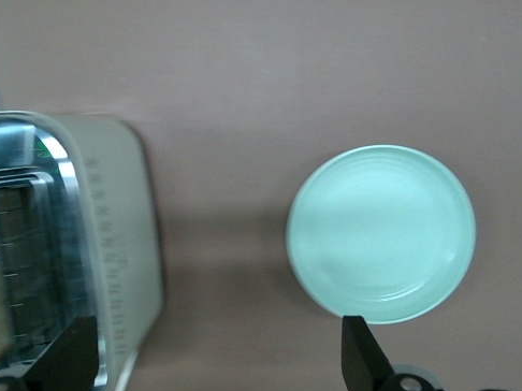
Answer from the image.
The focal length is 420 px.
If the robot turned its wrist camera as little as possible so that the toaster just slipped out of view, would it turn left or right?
right
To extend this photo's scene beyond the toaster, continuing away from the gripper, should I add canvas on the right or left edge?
left
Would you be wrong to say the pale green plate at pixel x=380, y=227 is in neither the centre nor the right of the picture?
yes
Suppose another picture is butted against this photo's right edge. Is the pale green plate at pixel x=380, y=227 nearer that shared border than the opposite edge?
yes
